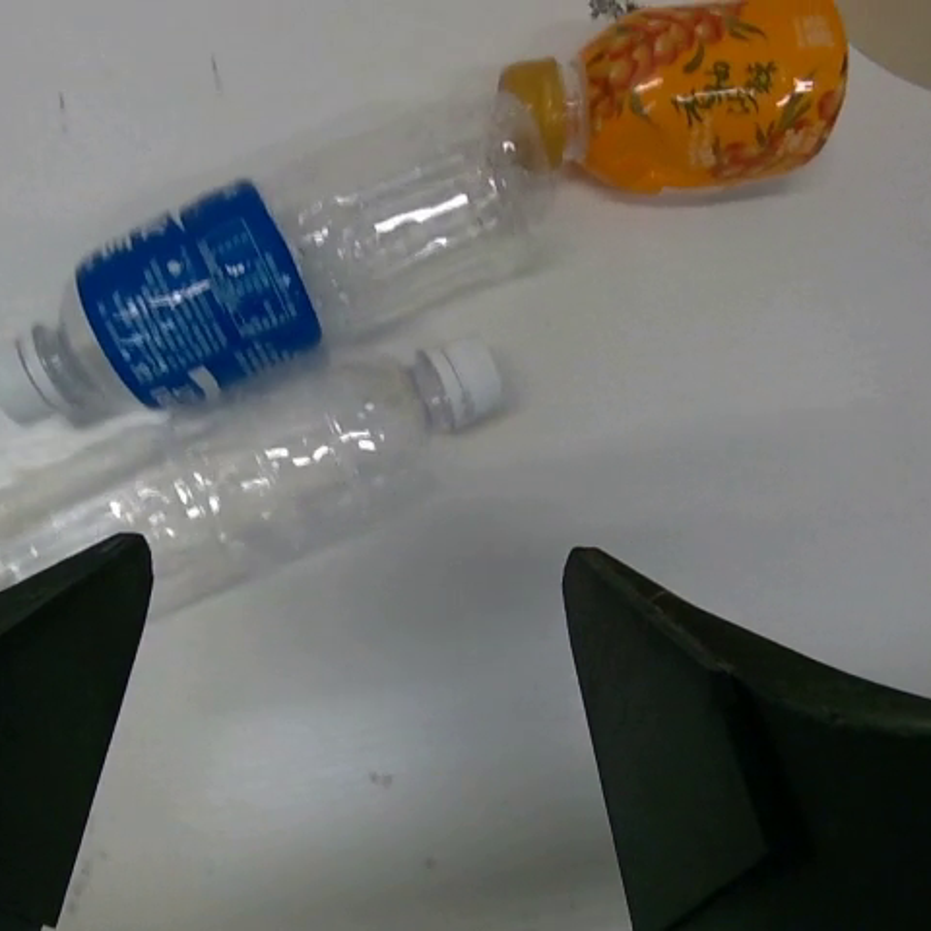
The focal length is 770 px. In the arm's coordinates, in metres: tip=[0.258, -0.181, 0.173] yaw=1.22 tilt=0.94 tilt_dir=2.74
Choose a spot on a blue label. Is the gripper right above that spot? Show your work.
Blue label: at (196, 301)
Spot straight below the gripper: (342, 536)
Offset right in the picture ≈ -0.050 m
Offset up in the picture ≈ 0.078 m
Picture right, in the arm's axes = (cos(yaw), sin(yaw)) = (cos(1.22), sin(1.22)) = (0.344, 0.939)
Picture up, in the arm's axes = (-sin(yaw), cos(yaw)) = (-0.939, 0.344)
Move = offset right × picture right + offset up × picture up = -0.050 × (0.344, 0.939) + 0.078 × (-0.939, 0.344) = (-0.090, -0.020) m
Target = tip + move = (0.258, -0.181) + (-0.090, -0.020) = (0.168, -0.201) m
Length of the move = √((-0.090)² + (-0.020)²) = 0.092 m
Lined up (within 0.02 m)? 0.092 ≥ 0.02, so no
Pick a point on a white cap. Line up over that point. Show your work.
White cap: at (464, 363)
Spot straight below the gripper: (342, 536)
Offset right in the picture ≈ 0.042 m
Offset up in the picture ≈ 0.063 m
Picture right, in the arm's axes = (cos(yaw), sin(yaw)) = (cos(1.22), sin(1.22)) = (0.344, 0.939)
Picture up, in the arm's axes = (-sin(yaw), cos(yaw)) = (-0.939, 0.344)
Move = offset right × picture right + offset up × picture up = 0.042 × (0.344, 0.939) + 0.063 × (-0.939, 0.344) = (-0.045, 0.061) m
Target = tip + move = (0.258, -0.181) + (-0.045, 0.061) = (0.213, -0.120) m
Length of the move = √((-0.045)² + 0.061²) = 0.076 m
Already lined up (within 0.02 m)? 0.076 ≥ 0.02, so no
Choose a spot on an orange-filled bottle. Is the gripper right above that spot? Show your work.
Orange-filled bottle: at (705, 96)
Spot straight below the gripper: (342, 536)
Offset right in the picture ≈ 0.125 m
Offset up in the picture ≈ 0.157 m
Picture right, in the arm's axes = (cos(yaw), sin(yaw)) = (cos(1.22), sin(1.22)) = (0.344, 0.939)
Picture up, in the arm's axes = (-sin(yaw), cos(yaw)) = (-0.939, 0.344)
Move = offset right × picture right + offset up × picture up = 0.125 × (0.344, 0.939) + 0.157 × (-0.939, 0.344) = (-0.104, 0.171) m
Target = tip + move = (0.258, -0.181) + (-0.104, 0.171) = (0.154, -0.010) m
Length of the move = √((-0.104)² + 0.171²) = 0.200 m
Lined up (within 0.02 m)? 0.200 ≥ 0.02, so no
